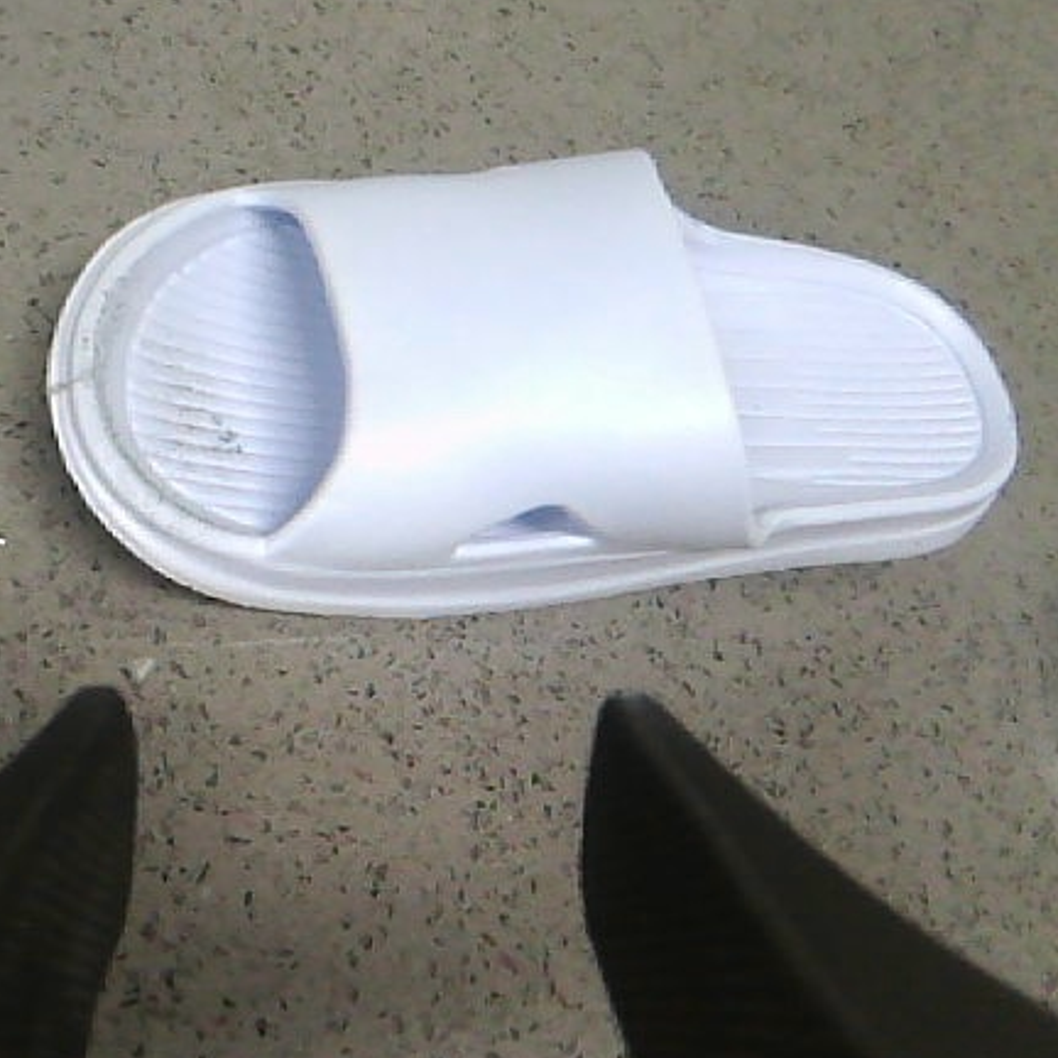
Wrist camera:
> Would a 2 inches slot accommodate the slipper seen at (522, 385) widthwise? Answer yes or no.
No.
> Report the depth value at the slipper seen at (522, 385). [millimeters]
Estimated at 227 millimeters.
